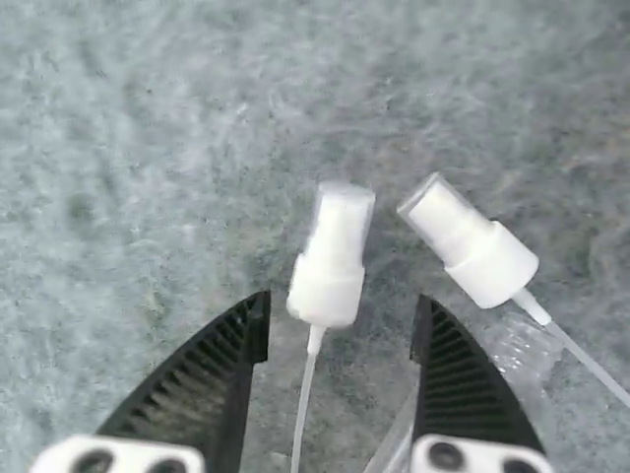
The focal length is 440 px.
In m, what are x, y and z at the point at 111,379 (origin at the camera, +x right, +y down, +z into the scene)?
(-0.084, 0.056, 0.176)

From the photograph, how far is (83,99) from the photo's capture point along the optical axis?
0.541 feet

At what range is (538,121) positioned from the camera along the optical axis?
145mm

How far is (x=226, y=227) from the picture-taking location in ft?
0.532

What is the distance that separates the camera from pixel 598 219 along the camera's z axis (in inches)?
5.74

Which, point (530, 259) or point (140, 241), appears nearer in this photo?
point (530, 259)

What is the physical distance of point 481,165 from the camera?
0.149 metres

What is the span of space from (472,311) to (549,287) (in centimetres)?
2.6

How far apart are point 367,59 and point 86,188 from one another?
0.114 meters

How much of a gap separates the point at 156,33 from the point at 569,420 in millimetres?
198

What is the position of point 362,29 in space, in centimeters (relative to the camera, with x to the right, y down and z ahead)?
(1.3, -7.0, 14.9)

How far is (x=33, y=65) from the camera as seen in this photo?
0.166 m

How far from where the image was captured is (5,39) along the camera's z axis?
6.58 inches

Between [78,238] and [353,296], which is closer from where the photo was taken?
[353,296]

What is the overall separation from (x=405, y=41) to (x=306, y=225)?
0.070 metres

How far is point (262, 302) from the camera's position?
12.3 centimetres

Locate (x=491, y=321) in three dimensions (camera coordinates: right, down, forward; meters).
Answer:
(0.058, 0.029, 0.153)

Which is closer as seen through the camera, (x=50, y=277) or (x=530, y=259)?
(x=530, y=259)

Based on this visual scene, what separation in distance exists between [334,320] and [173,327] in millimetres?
68

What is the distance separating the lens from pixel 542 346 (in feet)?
0.491

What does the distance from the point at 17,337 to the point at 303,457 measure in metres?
0.125
